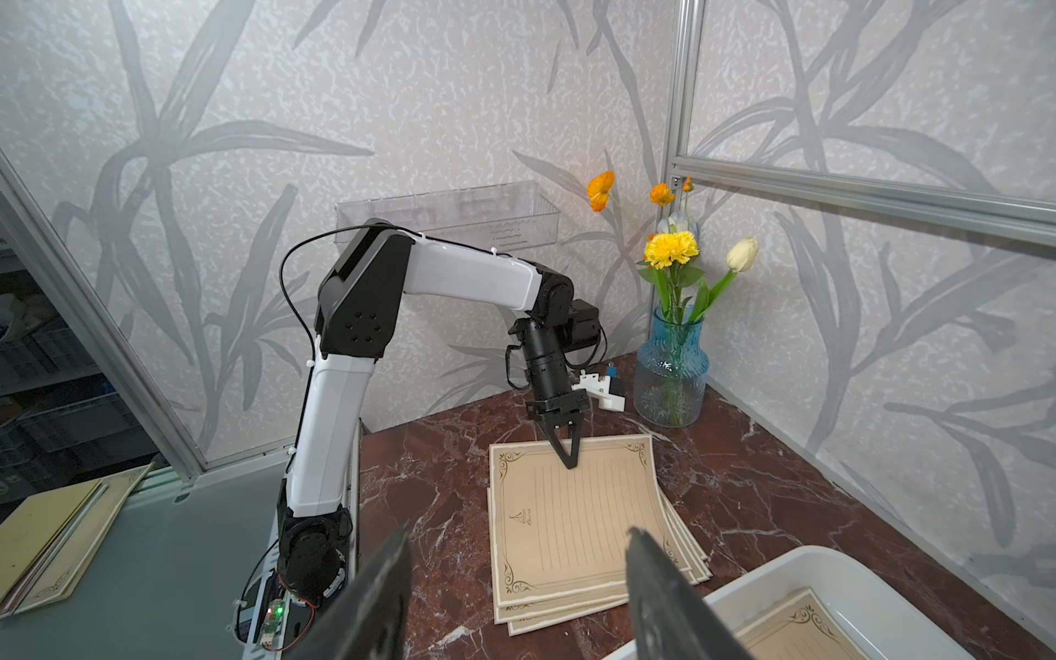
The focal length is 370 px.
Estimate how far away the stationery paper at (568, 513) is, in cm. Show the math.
Physical size: about 25.7 cm
Opposite edges: (491, 527), (661, 498)
Size in pixels = sqrt((661 - 491)^2 + (527 - 498)^2) = 172 px
Distance from the camera = focal length * physical size / size in pixels = 370 * 25.7 / 172 = 55.3 cm
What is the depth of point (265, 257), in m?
0.609
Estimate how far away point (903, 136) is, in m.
0.437
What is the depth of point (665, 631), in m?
0.071
